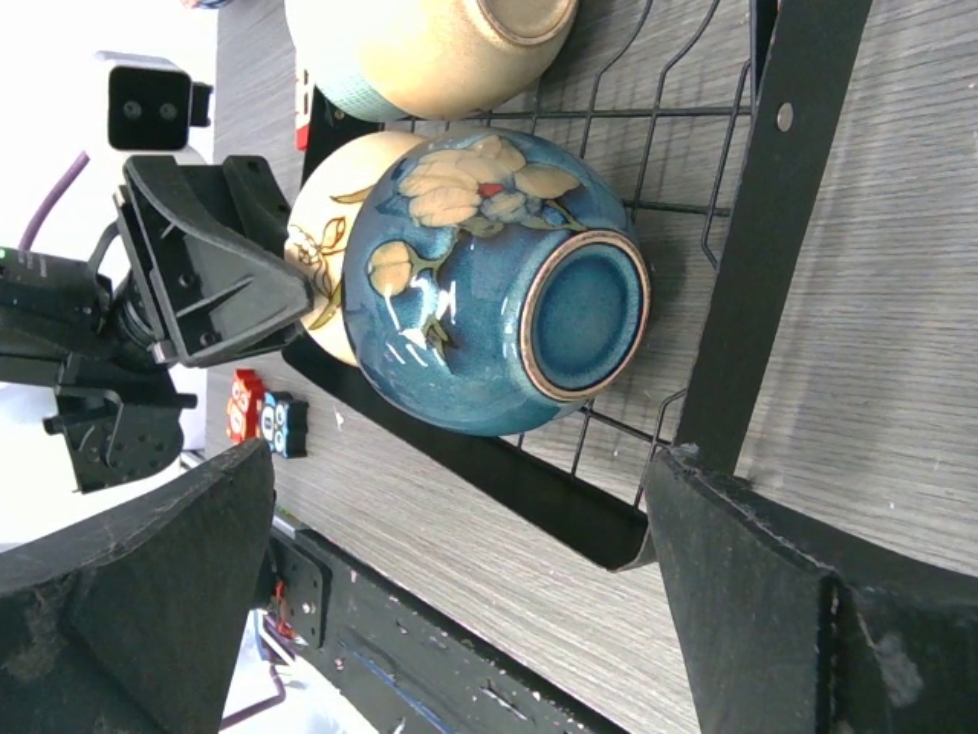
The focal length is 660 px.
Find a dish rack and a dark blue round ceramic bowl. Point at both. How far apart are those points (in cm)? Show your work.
Dish rack: at (764, 141), depth ≈ 19.6 cm
Dark blue round ceramic bowl: at (495, 283), depth ≈ 21.0 cm
Offset in the image plane ≈ 8.9 cm
Depth offset = 21.0 - 19.6 = 1.4 cm
Total distance = sqrt(offset in the image plane^2 + depth offset^2) = sqrt(8.9^2 + 1.4^2) = 9.0 cm
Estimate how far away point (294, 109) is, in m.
0.58
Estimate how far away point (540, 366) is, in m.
0.22
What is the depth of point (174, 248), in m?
0.29
